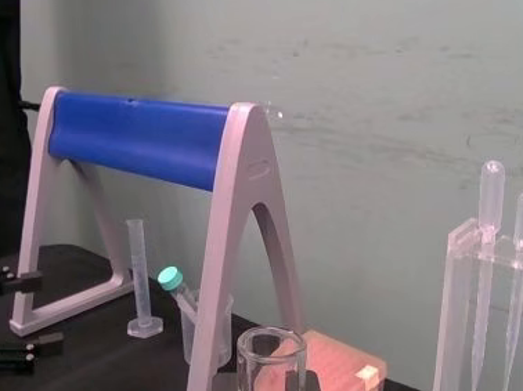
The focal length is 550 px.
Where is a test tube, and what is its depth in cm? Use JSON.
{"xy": [145, 326], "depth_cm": 62.4}
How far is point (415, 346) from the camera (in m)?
0.797
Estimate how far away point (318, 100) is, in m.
0.816
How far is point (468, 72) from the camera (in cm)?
65.7
